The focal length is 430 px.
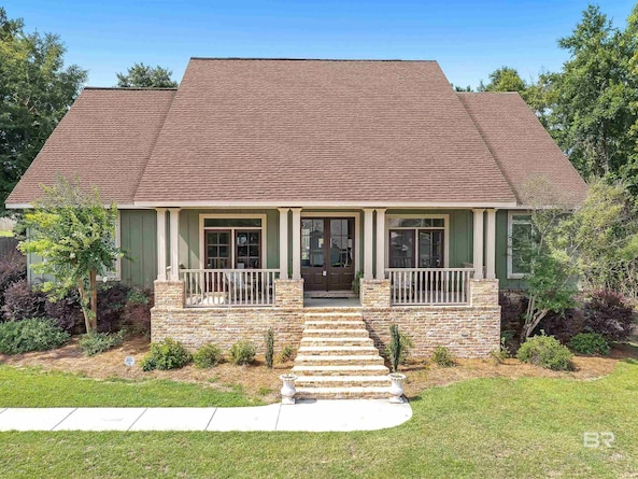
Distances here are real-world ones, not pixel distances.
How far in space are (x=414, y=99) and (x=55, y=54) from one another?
2290 centimetres

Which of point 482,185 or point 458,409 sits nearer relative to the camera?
point 458,409

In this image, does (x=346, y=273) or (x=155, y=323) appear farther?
(x=346, y=273)

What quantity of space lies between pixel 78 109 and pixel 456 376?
14.9 m

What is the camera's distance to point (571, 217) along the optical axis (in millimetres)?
11205

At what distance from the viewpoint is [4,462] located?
579cm

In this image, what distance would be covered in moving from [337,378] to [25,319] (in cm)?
886

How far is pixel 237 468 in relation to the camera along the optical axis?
575 centimetres

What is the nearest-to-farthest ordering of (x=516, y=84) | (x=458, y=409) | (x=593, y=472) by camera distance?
(x=593, y=472) < (x=458, y=409) < (x=516, y=84)

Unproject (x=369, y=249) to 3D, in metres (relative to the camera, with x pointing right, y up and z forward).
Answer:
(1.33, -0.26, 11.28)

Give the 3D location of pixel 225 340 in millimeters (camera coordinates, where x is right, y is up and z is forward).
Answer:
(-2354, -2542, 10699)

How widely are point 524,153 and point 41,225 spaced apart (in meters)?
14.5

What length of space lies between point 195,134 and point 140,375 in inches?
276

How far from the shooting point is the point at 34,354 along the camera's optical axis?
10546 millimetres

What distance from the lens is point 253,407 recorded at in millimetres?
7838

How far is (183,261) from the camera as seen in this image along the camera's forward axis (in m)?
12.9

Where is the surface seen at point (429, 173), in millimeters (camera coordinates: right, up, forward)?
(3090, 1831, 11991)

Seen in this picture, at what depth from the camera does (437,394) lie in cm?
859

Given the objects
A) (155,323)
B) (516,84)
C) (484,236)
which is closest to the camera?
(155,323)

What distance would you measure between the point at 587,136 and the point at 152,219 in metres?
20.6

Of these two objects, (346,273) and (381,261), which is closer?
(381,261)

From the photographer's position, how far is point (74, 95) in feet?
83.8

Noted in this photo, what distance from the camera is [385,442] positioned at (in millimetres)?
6560
